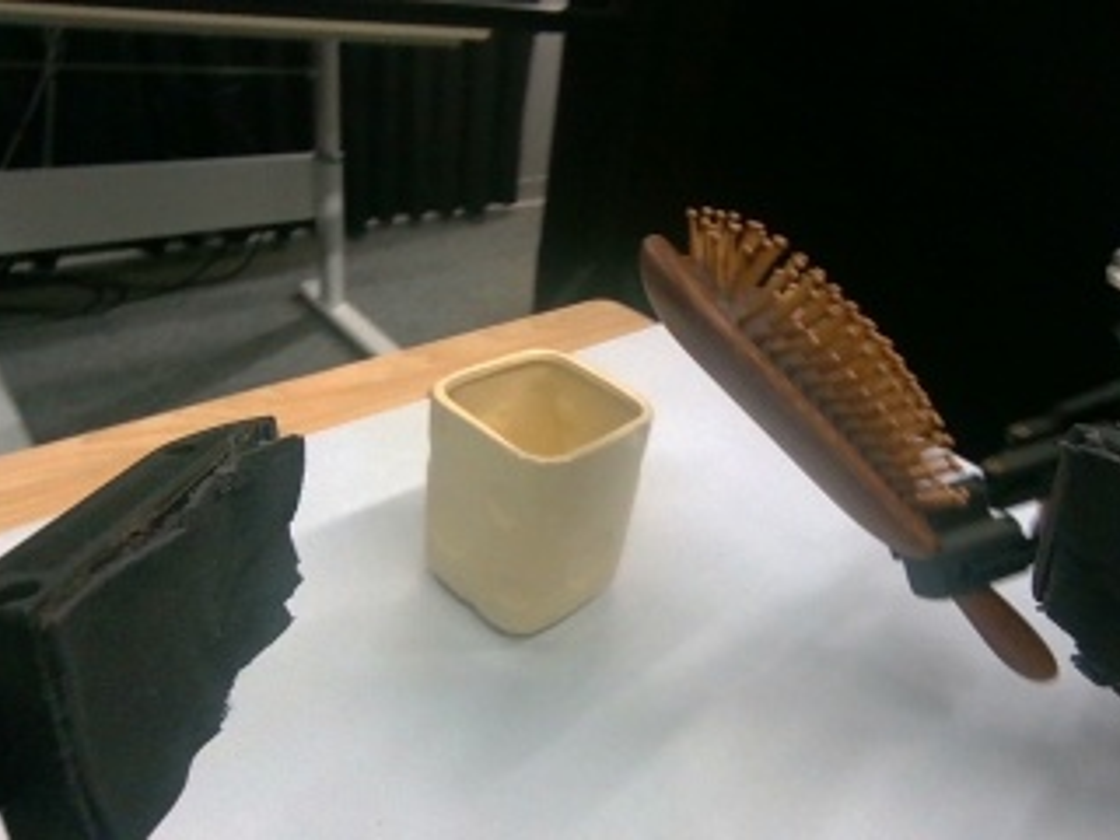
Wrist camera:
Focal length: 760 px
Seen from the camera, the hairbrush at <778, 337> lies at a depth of 22.1 cm.
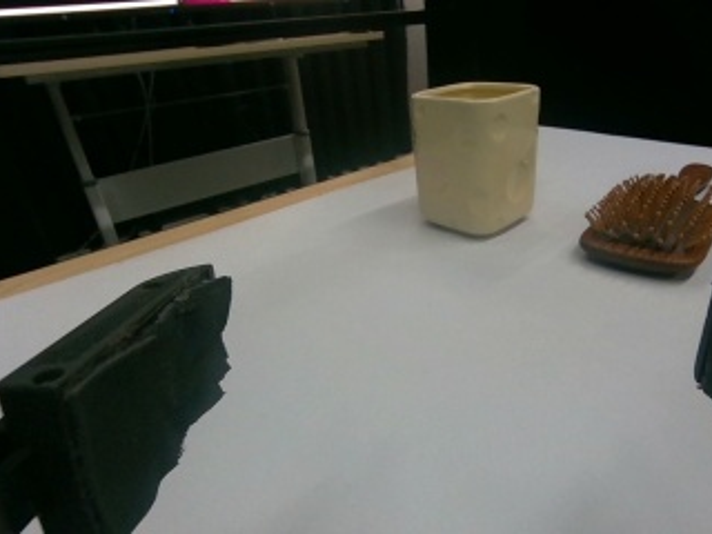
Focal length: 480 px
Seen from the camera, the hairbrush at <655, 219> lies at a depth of 33.2 cm.
